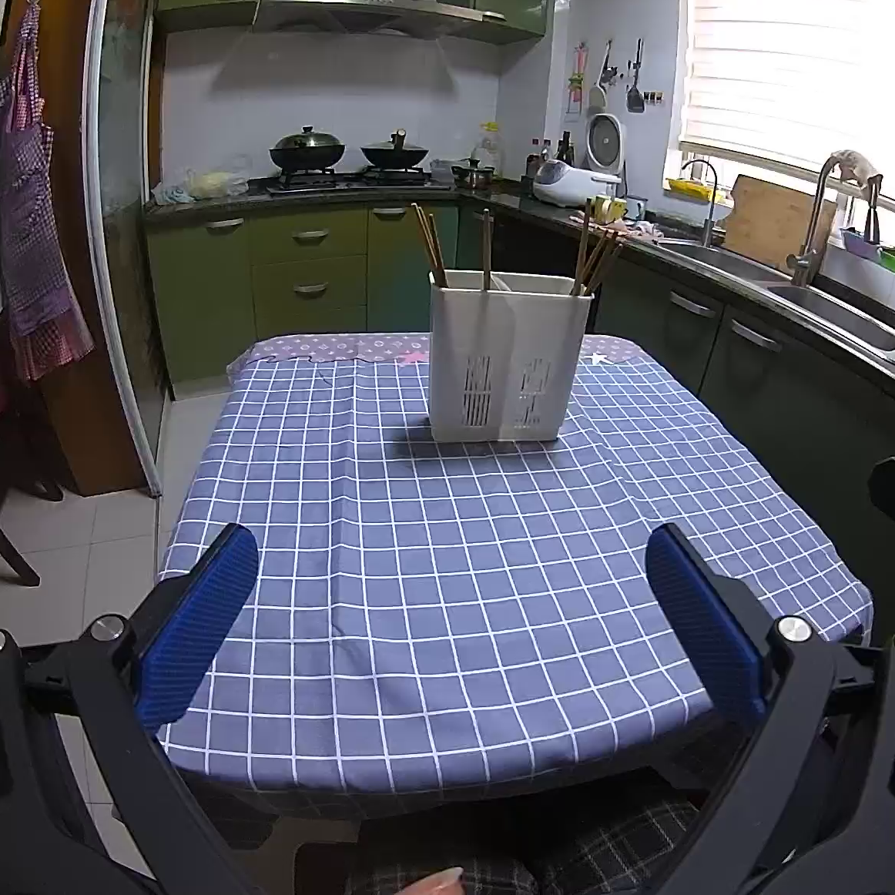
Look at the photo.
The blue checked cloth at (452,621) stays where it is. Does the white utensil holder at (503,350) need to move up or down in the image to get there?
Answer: down
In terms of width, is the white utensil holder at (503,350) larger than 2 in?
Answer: Yep
